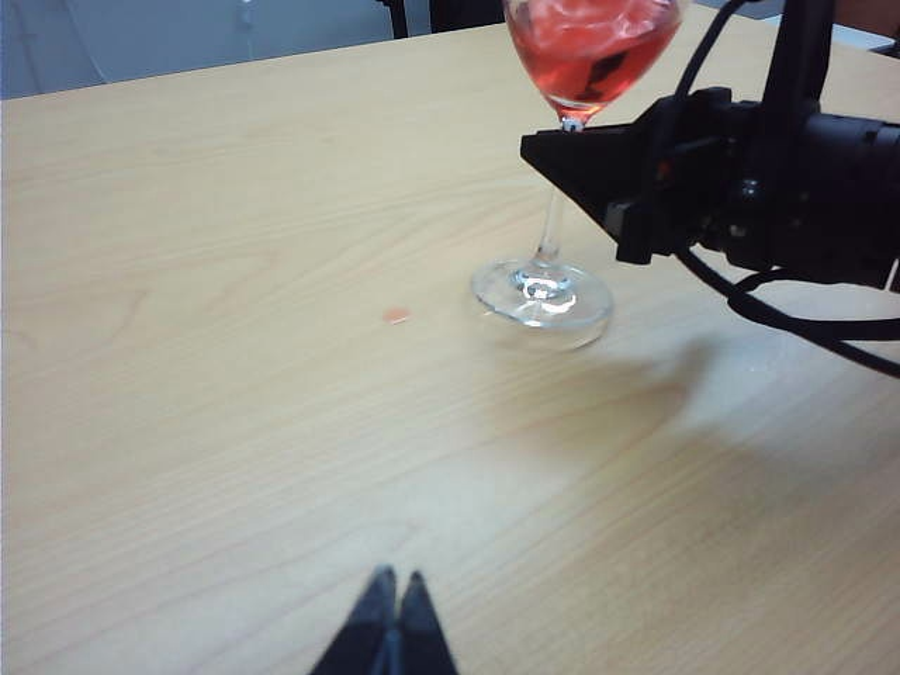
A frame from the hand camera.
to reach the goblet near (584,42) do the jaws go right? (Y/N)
Y
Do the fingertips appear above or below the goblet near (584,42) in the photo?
In the photo, the fingertips are below the goblet near (584,42).
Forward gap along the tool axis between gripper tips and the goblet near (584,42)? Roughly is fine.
Still 0.20 m.
